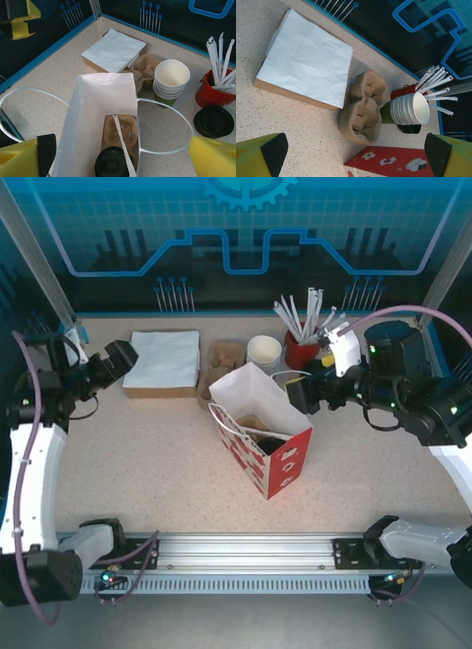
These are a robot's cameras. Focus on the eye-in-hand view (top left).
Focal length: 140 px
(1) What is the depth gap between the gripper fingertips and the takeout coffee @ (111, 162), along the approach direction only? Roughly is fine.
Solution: roughly 15 cm
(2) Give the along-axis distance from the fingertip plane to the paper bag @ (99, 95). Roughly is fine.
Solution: roughly 25 cm
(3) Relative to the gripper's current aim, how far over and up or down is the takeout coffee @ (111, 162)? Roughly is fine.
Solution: left 2 cm, down 22 cm
